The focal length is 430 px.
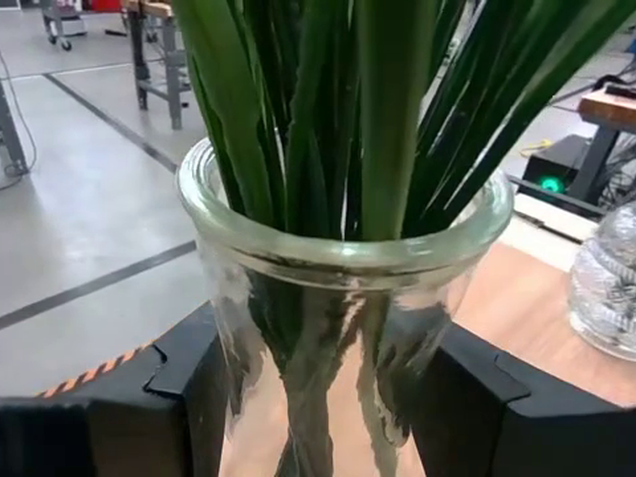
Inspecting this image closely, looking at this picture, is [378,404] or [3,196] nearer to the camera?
[378,404]

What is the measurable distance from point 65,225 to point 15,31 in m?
4.463

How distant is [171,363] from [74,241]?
221.3 centimetres

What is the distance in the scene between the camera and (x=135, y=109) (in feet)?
11.322

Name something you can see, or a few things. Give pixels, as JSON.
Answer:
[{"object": "clear glass vase", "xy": [343, 280]}]

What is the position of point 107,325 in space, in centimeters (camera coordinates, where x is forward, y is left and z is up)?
(155.5, 79.6, -32.9)

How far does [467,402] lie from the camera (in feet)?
0.236

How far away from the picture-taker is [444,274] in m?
0.064

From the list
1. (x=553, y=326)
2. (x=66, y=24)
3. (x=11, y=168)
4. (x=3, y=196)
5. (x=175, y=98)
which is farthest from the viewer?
(x=66, y=24)

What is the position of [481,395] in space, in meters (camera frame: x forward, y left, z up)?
(0.068, -0.025, -0.024)

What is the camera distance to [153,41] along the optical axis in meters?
3.277

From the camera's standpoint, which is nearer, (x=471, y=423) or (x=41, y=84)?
(x=471, y=423)

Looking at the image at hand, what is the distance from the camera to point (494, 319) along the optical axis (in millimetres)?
279

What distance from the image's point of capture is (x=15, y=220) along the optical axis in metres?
2.057

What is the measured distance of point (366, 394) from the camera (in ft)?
0.243

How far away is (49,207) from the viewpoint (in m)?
2.174

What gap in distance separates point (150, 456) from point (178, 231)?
2165 millimetres

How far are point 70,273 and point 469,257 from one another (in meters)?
2.038
